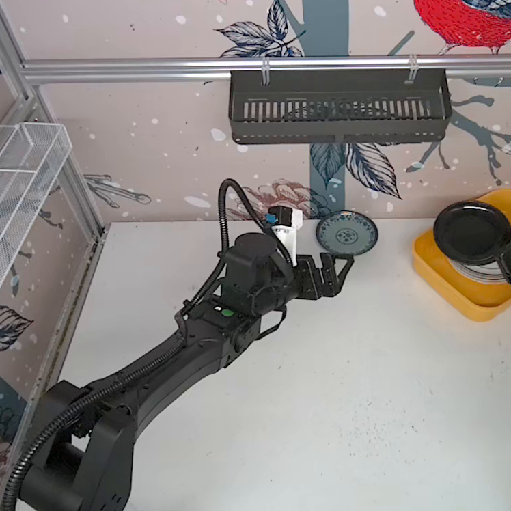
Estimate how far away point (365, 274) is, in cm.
113.1
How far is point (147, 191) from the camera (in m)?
1.20
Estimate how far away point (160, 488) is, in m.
0.82
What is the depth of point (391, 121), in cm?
106.5
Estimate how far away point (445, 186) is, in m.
1.19
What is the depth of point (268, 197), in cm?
122.1
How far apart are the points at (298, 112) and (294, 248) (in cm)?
30.7
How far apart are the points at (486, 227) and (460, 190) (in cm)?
22.9
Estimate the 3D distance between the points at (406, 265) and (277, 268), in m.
0.56
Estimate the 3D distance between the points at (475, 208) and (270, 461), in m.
0.63
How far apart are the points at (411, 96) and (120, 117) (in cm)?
60.2
